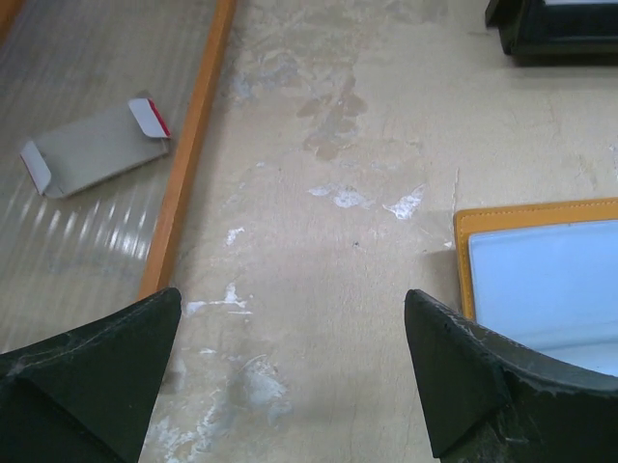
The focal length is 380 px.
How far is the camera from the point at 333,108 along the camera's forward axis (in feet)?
0.864

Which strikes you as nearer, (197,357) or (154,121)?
(197,357)

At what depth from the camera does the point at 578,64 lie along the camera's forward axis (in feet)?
0.904

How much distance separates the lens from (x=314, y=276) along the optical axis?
219 millimetres

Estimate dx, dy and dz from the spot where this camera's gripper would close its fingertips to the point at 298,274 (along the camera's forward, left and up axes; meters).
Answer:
(0.071, 0.001, 0.002)

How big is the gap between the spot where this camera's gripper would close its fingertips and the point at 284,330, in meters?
0.066

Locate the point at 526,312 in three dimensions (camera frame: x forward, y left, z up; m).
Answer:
(0.189, -0.108, -0.039)

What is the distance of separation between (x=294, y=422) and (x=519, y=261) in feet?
0.462

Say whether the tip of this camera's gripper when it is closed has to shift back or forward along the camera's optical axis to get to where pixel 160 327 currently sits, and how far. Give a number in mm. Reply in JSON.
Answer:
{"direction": "back", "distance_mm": 20}

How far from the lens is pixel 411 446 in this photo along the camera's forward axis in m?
0.185

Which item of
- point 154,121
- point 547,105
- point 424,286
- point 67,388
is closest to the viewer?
point 67,388

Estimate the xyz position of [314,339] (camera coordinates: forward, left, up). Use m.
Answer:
(0.206, 0.000, -0.057)

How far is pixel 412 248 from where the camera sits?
224 mm

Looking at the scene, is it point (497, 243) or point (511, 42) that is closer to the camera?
point (497, 243)

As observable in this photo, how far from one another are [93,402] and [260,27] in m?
0.290

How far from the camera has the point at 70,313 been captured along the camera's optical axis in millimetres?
209

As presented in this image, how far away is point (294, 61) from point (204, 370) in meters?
0.222

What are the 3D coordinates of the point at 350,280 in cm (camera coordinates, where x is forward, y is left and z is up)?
(21.8, -2.1, -2.6)

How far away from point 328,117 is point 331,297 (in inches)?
4.97

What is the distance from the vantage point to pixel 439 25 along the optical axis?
0.292 metres

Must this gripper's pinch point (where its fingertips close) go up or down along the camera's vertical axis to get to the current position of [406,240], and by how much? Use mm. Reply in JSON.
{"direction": "up", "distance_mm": 21}

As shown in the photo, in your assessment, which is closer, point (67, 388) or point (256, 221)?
point (67, 388)

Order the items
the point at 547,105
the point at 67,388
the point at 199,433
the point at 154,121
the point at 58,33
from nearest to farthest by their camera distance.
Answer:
the point at 67,388 → the point at 199,433 → the point at 154,121 → the point at 547,105 → the point at 58,33

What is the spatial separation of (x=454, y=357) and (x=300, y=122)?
0.200m

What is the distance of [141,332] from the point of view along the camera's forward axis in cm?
11.3

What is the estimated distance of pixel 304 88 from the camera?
270mm

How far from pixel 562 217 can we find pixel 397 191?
0.298 feet
